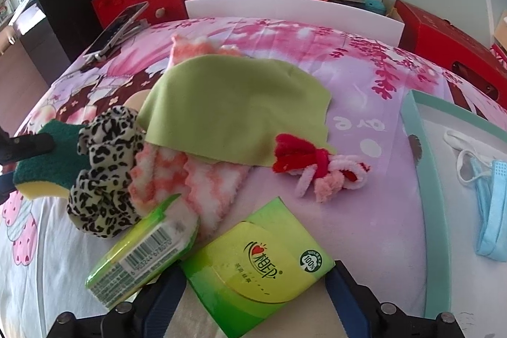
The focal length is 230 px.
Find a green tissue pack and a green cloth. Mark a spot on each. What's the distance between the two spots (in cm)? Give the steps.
Green tissue pack: pixel (264, 261), depth ≈ 10.2 cm
Green cloth: pixel (213, 106), depth ≈ 12.3 cm
Gap in the image plane ≈ 8.8 cm
Depth gap = 12.3 − 10.2 = 2.1 cm
Total distance = √(gap in the image plane² + depth gap²) = √(8.8² + 2.1²) = 9.0 cm
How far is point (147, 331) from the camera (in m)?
0.065
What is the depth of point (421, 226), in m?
0.126
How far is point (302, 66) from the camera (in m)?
0.208
